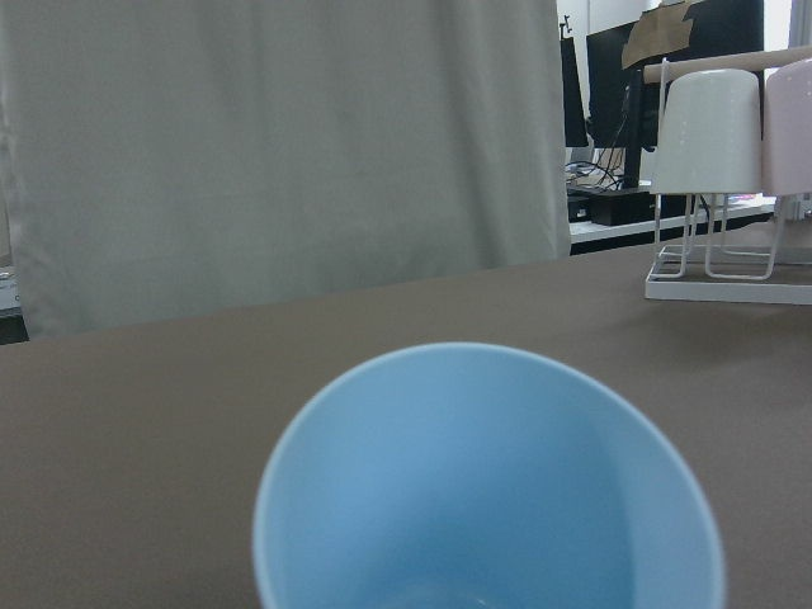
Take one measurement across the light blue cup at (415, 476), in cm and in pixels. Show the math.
Real size ≈ 10.9 cm
Opposite edges: (264, 476), (692, 476)
Size in the image = 692 - 264 = 428 px
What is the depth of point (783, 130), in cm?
38.2
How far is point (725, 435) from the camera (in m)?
0.26
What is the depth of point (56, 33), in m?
0.95
